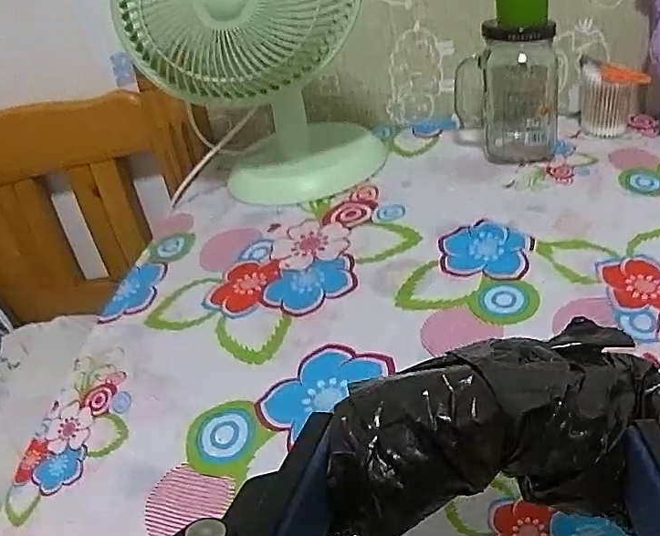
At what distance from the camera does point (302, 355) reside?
36.6 cm

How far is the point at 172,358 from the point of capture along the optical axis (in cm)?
38.9

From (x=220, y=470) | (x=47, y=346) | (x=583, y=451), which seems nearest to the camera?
(x=583, y=451)

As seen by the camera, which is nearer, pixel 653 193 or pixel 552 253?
pixel 552 253

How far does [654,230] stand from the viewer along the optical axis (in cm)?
40.0

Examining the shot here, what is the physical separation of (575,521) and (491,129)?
0.393 m

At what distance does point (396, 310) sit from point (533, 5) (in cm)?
31.2

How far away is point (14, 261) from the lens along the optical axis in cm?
85.0

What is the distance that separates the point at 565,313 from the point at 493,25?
0.293m

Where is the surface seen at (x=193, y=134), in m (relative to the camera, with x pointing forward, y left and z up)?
(0.685, 0.179, 0.165)

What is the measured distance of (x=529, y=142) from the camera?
1.687 feet

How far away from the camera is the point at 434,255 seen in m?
0.431

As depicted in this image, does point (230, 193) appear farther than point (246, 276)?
Yes

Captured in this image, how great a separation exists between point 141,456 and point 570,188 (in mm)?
417

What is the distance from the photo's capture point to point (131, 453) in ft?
1.064

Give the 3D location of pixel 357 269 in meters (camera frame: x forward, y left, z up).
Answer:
(0.435, -0.021, -0.001)

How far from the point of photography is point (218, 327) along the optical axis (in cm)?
40.9

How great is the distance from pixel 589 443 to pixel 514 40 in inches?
18.03

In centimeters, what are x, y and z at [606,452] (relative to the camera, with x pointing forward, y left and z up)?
(9.6, -5.3, -3.7)

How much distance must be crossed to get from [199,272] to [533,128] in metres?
0.337

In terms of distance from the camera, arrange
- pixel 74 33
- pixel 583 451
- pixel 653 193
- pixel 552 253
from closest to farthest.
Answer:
1. pixel 583 451
2. pixel 552 253
3. pixel 653 193
4. pixel 74 33

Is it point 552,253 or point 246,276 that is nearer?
point 552,253

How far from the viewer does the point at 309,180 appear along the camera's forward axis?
21.55 inches
